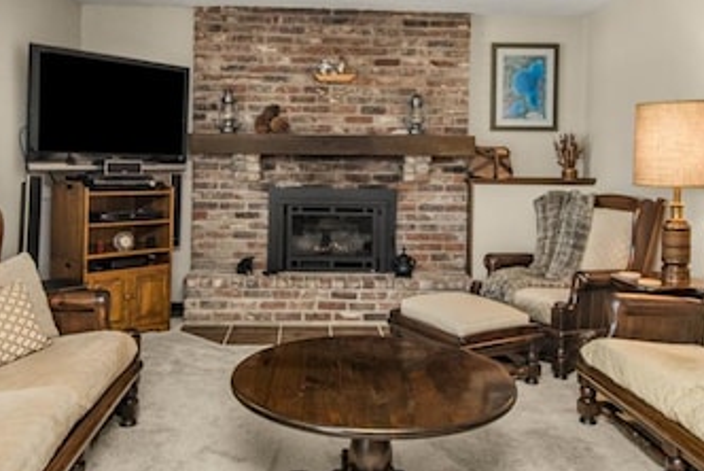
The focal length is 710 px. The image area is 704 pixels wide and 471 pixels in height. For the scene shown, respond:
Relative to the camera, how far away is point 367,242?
220 inches

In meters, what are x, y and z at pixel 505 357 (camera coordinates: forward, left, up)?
(3.76, -0.80, -0.63)

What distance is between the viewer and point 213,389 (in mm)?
3581

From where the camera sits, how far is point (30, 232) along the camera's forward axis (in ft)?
14.4

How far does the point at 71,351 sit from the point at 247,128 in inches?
118

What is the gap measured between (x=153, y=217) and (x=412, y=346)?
2575mm

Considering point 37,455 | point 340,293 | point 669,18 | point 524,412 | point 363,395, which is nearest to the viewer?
point 37,455

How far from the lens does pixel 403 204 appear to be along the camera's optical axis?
5.55 m

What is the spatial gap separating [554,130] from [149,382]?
12.1ft

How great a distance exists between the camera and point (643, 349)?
2.91 meters

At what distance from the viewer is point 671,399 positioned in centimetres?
246

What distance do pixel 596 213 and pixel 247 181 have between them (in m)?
2.53

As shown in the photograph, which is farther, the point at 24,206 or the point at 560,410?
the point at 24,206

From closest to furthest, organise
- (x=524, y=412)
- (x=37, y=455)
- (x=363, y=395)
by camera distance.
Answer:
(x=37, y=455) < (x=363, y=395) < (x=524, y=412)

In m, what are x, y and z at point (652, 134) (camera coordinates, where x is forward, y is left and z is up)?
(3.51, -1.47, 0.50)

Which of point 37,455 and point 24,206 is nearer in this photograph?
point 37,455

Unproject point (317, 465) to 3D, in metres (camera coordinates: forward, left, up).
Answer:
(2.67, 0.13, -0.85)

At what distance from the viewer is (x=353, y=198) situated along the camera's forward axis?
5487 mm

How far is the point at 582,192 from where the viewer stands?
17.2 ft

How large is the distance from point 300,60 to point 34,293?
121 inches

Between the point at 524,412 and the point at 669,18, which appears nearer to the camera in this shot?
the point at 524,412

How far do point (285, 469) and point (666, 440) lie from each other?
1330 millimetres

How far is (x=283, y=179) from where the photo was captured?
18.0 feet
